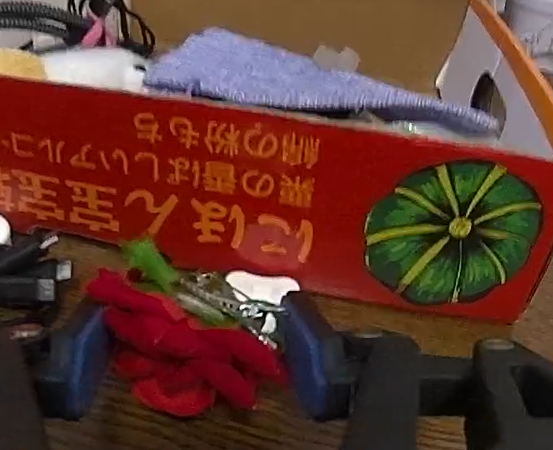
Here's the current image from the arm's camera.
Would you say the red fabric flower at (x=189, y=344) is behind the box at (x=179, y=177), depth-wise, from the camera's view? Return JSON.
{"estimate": false}
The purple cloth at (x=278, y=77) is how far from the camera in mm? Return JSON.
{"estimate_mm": 248}
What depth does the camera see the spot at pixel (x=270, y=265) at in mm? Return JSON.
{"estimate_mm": 211}
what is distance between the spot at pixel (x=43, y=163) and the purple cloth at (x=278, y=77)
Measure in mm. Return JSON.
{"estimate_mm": 104}
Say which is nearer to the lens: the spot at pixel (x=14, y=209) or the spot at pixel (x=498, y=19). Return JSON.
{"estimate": "spot at pixel (x=14, y=209)"}
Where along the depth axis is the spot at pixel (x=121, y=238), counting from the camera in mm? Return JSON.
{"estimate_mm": 215}
